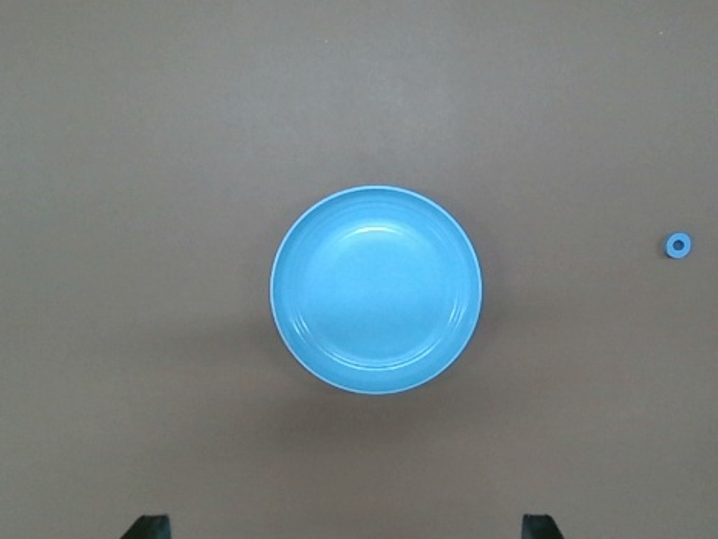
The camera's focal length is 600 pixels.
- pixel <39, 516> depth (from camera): 61.1 centimeters
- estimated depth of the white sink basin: Not visible
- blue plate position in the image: <376, 290>
